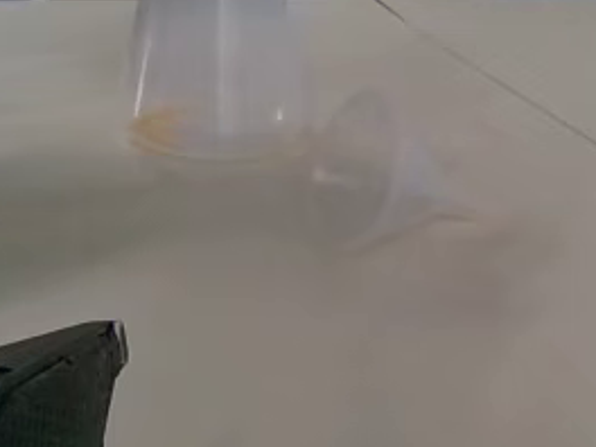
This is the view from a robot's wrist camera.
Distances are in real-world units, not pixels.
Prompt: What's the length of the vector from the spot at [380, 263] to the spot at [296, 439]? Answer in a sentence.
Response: The real-world distance between the spot at [380, 263] and the spot at [296, 439] is approximately 11.2 cm.

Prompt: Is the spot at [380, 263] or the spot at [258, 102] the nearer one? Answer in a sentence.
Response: Of the spot at [258, 102] and the spot at [380, 263], the one nearer the lens is the spot at [380, 263].

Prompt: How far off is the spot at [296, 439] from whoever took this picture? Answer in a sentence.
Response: The camera is separated from the spot at [296, 439] by 25.2 cm.

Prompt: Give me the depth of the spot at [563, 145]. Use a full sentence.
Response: The camera's distance to the spot at [563, 145] comes out to 47.7 cm.

